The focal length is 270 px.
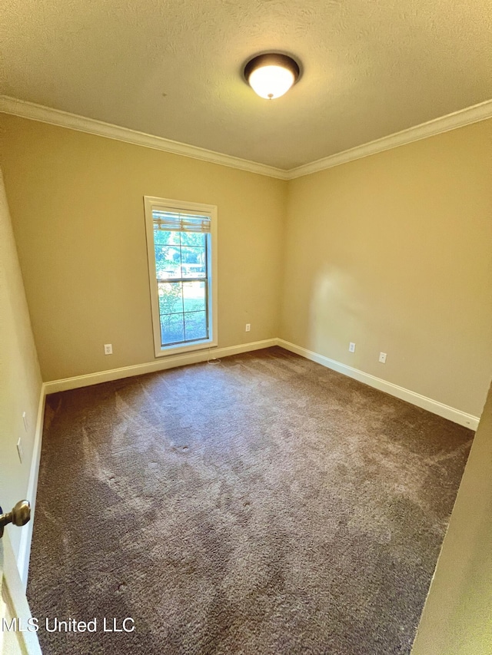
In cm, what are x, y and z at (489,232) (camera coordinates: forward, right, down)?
(211, 191, -75)

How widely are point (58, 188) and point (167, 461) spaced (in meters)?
2.51

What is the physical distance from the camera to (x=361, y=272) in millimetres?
3041

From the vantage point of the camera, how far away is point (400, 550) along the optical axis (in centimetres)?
137

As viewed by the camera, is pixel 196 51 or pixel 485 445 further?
pixel 196 51

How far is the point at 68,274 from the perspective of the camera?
2594 millimetres

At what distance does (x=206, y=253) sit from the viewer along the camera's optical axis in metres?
3.43

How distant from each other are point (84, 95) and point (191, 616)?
3173 millimetres

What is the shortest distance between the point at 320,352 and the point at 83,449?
2.83 m

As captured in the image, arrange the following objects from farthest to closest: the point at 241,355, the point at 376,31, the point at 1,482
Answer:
the point at 241,355 > the point at 376,31 > the point at 1,482

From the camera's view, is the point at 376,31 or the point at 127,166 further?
the point at 127,166

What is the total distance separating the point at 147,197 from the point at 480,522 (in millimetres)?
3263

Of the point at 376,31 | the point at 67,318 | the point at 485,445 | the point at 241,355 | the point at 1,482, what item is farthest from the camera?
the point at 241,355

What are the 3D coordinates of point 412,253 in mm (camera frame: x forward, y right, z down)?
(2580, 1593, -706)

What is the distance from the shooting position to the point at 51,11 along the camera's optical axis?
4.25 ft

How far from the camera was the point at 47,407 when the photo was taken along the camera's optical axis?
8.12 feet

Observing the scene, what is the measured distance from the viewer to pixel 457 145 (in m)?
2.19

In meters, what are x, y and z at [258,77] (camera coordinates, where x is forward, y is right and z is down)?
(1.66, 0.08, -1.54)

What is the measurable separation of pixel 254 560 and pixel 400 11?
270 centimetres

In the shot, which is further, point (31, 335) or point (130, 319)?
point (130, 319)

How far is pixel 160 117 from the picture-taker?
2309 mm

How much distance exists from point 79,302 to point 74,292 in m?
0.11

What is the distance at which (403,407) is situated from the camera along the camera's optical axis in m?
2.67
